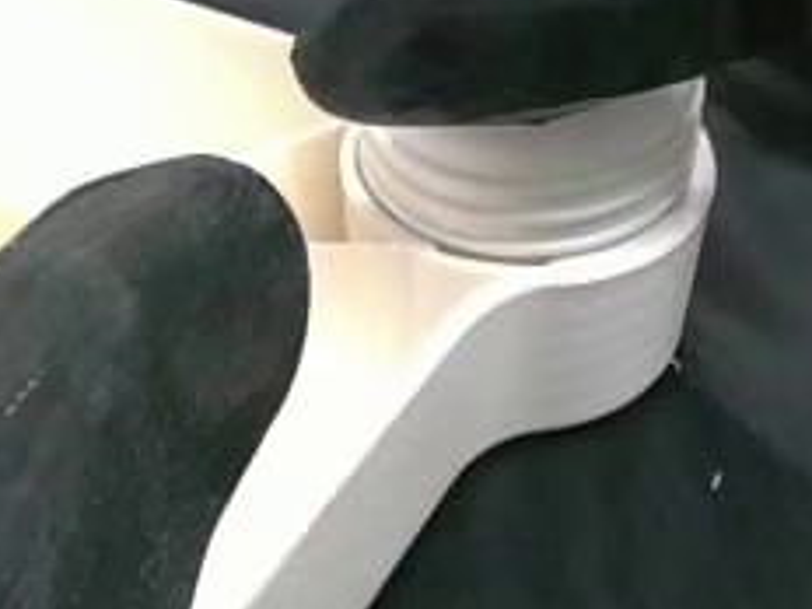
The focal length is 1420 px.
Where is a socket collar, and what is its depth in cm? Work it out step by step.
Pixel: (523, 218)
Edges: (354, 207), (698, 163)
Size in pixels = √((698 - 354)² + (207 - 163)²) = 347 px
Physical size ≈ 4.9 cm
Distance from the camera = focal length · physical size / size in pixels = 1420 · 4.9 / 347 = 20.1 cm
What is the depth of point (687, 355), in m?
0.222
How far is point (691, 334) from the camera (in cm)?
22.6
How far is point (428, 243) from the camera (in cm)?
19.6
